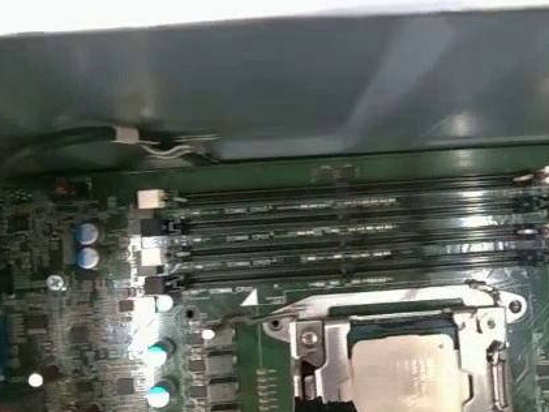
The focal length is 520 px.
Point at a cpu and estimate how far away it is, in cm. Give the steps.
Pixel: (406, 393)
Endpoints: (351, 395), (463, 391)
Span in pixels = sqrt((463 - 351)^2 + (395 - 391)^2) = 112 px
Actual span ≈ 4.3 cm
Distance from the camera = focal length * actual span / span in pixels = 520 * 4.3 / 112 = 20.0 cm
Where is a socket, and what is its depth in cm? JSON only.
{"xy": [490, 363], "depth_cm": 19.7}
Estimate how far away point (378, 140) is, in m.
0.187
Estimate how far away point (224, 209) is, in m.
0.200
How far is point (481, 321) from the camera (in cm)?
19.8
